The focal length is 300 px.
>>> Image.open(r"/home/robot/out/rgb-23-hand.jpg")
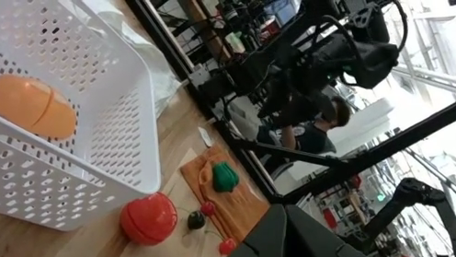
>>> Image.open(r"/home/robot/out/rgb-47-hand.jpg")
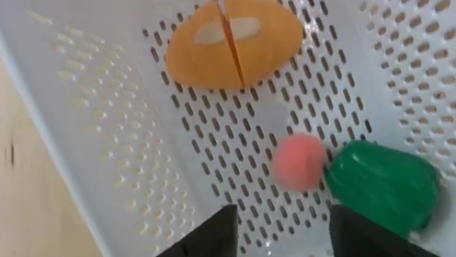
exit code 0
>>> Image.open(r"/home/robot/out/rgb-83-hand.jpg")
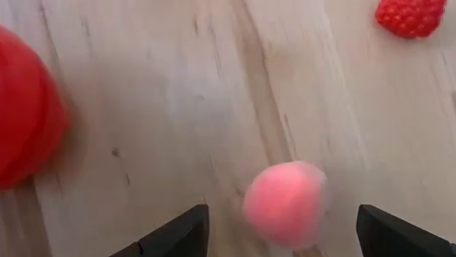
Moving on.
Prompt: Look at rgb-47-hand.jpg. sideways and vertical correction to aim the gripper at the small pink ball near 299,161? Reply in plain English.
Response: Correction is 0.9cm to the right and 0.5cm up.

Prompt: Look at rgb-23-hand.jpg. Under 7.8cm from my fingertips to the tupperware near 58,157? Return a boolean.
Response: false

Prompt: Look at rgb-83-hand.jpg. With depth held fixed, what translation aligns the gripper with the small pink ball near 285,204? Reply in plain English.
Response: 0.2cm to the left and 0.9cm up in the gripper frame.

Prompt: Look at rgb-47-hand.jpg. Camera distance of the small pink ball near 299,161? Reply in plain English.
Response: Somewhere near 15.6cm.

